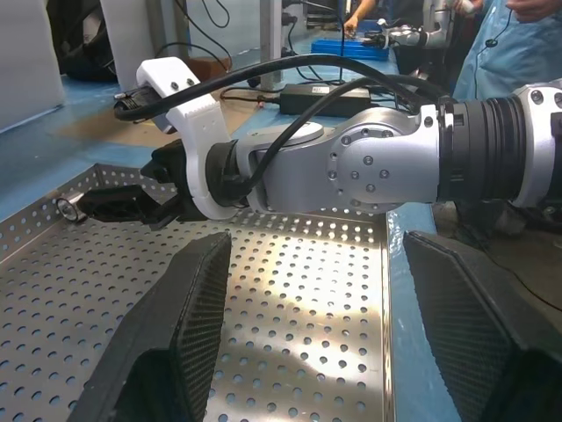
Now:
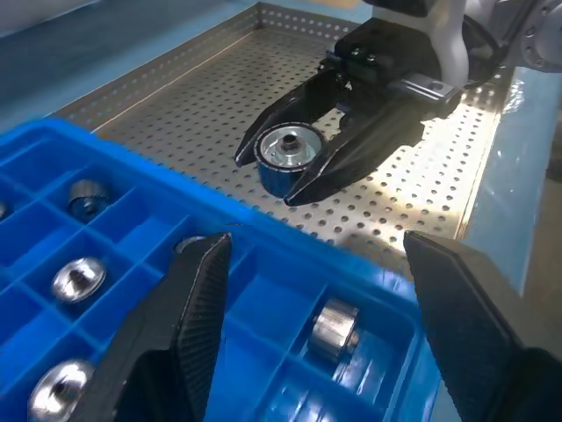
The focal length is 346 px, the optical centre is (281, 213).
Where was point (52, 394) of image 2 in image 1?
out of view
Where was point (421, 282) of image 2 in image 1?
on the gripper
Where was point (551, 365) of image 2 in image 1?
on the gripper
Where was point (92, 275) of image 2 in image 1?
out of view
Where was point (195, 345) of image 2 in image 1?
on the gripper
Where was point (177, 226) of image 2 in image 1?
out of view
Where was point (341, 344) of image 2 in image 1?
out of view
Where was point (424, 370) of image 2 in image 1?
out of view
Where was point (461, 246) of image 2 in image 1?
on the gripper
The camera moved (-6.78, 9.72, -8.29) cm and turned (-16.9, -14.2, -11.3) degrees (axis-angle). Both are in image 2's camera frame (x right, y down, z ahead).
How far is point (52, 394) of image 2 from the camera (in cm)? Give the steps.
In image 1: out of view, so can't triangulate
Depth by eye ~ 17.6 cm
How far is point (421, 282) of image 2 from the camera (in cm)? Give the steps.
In image 1: it moves with the camera, so can't triangulate
Depth by eye ~ 9.5 cm
